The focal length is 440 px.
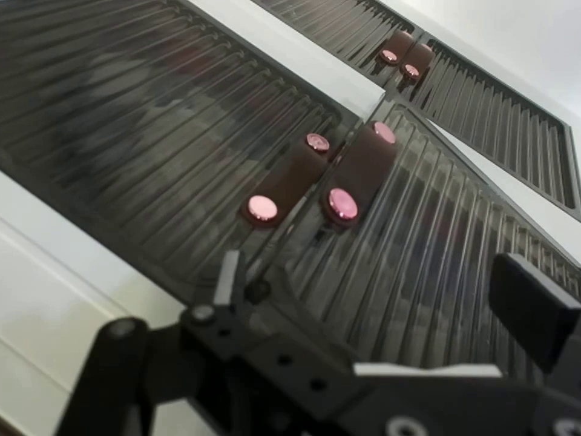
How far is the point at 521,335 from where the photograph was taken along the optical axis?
0.469 ft

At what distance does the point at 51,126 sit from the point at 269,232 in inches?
4.25

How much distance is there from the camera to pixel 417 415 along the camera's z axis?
0.251 feet

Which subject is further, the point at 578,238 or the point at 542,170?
the point at 542,170

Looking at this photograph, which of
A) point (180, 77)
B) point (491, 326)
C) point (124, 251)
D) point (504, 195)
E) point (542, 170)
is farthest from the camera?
point (542, 170)

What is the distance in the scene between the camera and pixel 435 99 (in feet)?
1.304

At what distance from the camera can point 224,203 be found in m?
0.208

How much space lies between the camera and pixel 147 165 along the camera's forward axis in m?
0.205

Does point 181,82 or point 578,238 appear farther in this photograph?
point 578,238

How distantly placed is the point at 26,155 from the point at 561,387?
0.638 feet

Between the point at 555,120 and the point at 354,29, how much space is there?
0.826ft

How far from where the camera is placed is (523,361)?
22.3cm

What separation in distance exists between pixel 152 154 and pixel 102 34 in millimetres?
102

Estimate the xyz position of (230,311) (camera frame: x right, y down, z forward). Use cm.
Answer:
(-1.7, 2.6, 12.1)

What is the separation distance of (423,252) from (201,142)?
133 mm

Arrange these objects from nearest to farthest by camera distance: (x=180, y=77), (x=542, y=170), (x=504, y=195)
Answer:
(x=180, y=77) < (x=504, y=195) < (x=542, y=170)

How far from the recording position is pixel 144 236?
176 millimetres

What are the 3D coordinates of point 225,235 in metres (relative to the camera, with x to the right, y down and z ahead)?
(-0.029, 0.008, 0.195)

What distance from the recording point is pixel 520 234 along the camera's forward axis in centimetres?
29.8

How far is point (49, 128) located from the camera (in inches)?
7.71

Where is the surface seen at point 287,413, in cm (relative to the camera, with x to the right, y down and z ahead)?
(-0.1, 3.8, 8.5)

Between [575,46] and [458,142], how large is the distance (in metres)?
0.280

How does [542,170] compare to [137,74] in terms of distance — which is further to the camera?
[542,170]
